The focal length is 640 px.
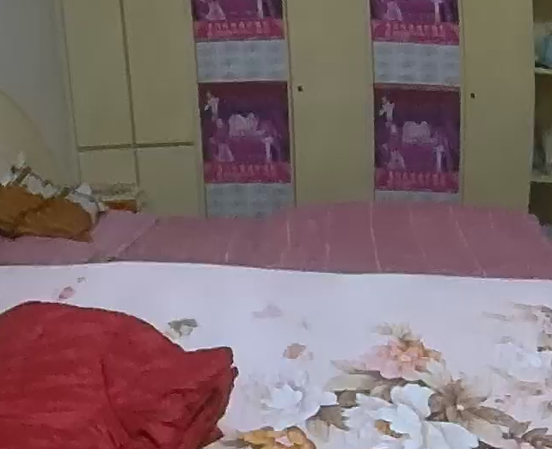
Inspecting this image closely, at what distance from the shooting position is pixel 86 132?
9.159ft

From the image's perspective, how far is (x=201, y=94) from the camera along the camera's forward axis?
2.757 metres

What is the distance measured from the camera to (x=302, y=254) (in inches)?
73.35

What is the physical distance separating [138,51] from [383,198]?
1.232 metres

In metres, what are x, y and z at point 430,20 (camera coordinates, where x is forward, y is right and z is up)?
(2.644, 0.691, 0.893)

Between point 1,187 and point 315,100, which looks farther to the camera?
point 315,100

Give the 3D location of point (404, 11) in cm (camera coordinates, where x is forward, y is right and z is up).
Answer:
(264.0, 57.9, 92.3)

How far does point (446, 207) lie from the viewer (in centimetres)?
236.5

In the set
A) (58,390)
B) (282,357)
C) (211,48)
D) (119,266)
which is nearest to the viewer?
(58,390)

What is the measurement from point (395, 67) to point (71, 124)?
143.8cm

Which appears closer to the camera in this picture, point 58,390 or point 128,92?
point 58,390

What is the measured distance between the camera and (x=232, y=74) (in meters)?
2.735

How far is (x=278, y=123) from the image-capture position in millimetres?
2780

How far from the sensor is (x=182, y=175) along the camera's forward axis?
284.1cm

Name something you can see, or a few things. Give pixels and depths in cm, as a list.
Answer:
- red quilted garment (61, 432): 41.1 cm
- wardrobe (301, 17): 266.6 cm
- orange-brown pillow (35, 212): 204.1 cm

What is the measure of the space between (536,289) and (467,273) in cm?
86.3

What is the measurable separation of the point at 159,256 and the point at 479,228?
108.5cm

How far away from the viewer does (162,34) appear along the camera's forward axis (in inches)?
106.02
